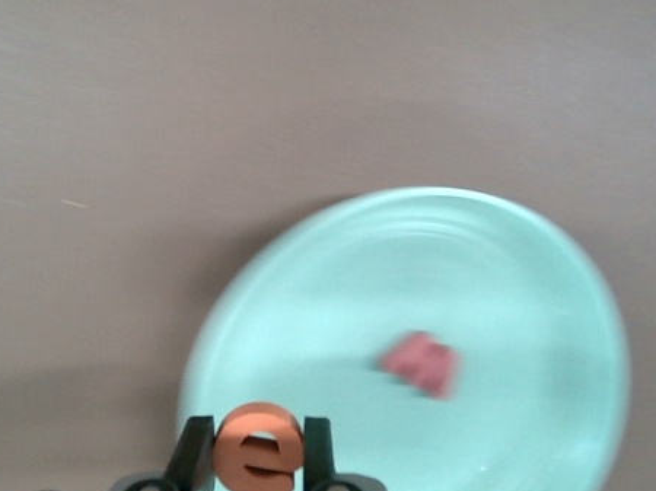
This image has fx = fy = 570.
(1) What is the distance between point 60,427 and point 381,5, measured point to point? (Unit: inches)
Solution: 9.0
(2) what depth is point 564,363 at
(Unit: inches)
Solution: 10.8
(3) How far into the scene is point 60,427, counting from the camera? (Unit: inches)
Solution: 9.2
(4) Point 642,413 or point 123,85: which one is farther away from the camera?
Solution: point 642,413
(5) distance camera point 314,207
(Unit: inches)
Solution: 9.7
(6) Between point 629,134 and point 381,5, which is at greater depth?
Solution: point 629,134
